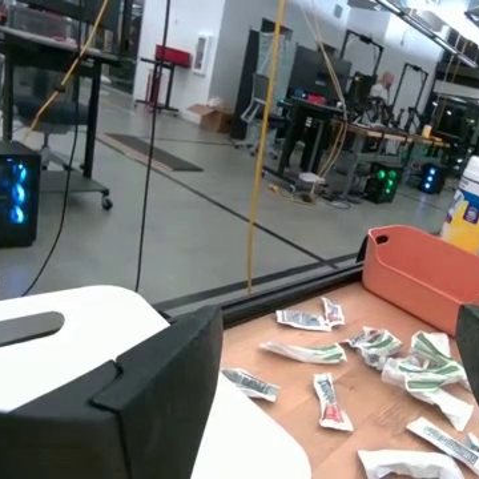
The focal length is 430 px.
How far left/right must the TCP travel to sit in line with the small white packet at (422, 427)? Tell me briefly.
Should be 0.091 meters to the right.
Suppose you drive the end effector forward by 0.1 meters. Would you still come up short of the small white packet at (422, 427)?
yes
In the wrist camera's image, what's the vertical gap between the small white packet at (422, 427) and the gripper's pointing direction? Tell me briefly.
0.204 meters down in the tool frame.
